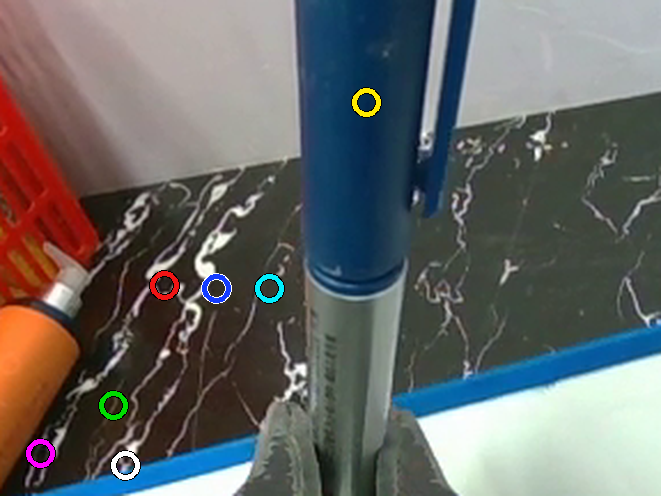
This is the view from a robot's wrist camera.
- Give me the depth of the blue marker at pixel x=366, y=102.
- Its depth is about 7.2 cm.
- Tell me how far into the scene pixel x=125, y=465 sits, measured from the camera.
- 48.4 cm from the camera.
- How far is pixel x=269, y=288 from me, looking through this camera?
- 54.1 cm, roughly.
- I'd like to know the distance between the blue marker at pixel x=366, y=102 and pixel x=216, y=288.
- 50.2 cm or so.
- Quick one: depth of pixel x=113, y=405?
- Its depth is about 52.9 cm.
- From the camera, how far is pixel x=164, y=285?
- I'd estimate 59.8 cm.
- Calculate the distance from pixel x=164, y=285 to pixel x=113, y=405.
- approx 9.8 cm
